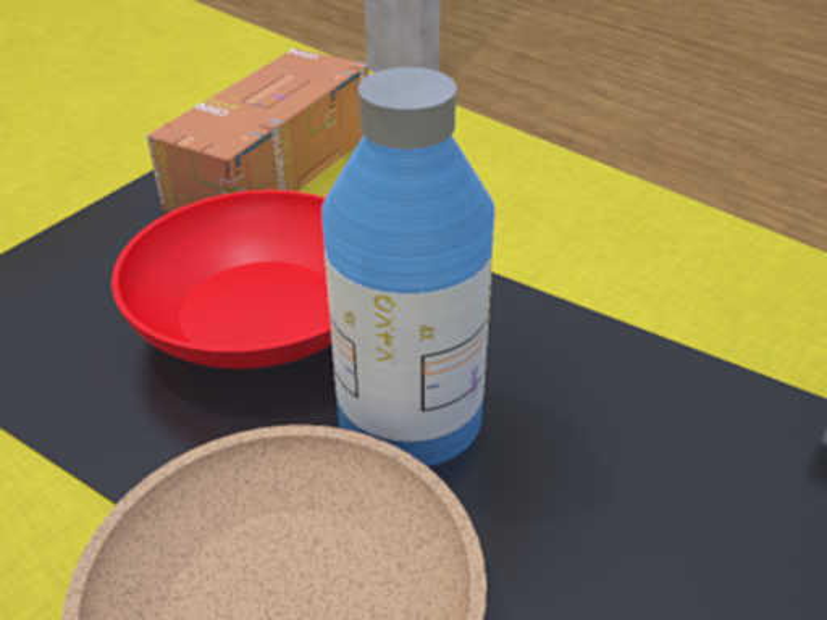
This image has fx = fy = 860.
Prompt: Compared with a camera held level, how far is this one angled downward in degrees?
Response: 39

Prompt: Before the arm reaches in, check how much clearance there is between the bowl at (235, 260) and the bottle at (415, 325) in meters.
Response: 0.005

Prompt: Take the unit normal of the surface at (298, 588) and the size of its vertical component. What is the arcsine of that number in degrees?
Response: 90

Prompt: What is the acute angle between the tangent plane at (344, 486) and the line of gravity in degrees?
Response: 53

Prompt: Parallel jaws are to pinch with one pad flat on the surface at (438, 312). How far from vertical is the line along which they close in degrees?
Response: 90

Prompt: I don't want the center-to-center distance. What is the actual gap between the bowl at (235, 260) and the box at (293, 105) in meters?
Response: 0.005

